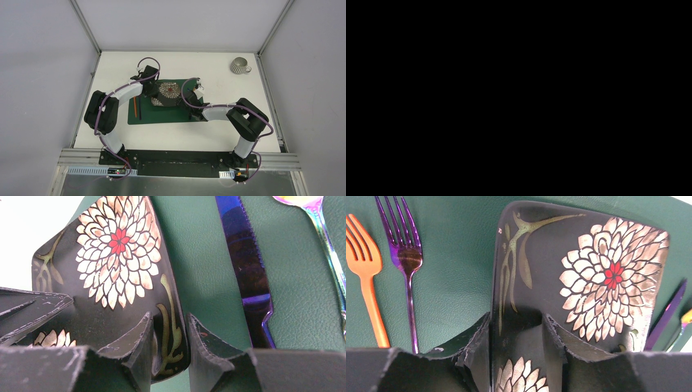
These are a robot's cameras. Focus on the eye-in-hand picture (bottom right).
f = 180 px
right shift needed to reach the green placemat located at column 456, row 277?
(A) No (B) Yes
A
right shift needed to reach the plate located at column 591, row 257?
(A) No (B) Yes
B
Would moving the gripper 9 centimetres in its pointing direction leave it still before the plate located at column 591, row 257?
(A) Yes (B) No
B
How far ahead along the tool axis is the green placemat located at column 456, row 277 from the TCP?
0.025 metres
